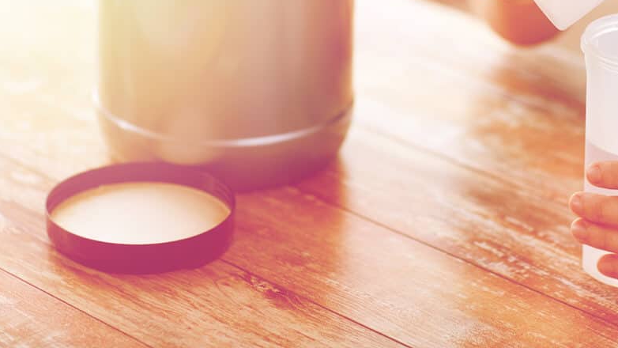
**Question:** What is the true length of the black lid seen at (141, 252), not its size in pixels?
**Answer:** Roughly 0.4 ft at its longest.

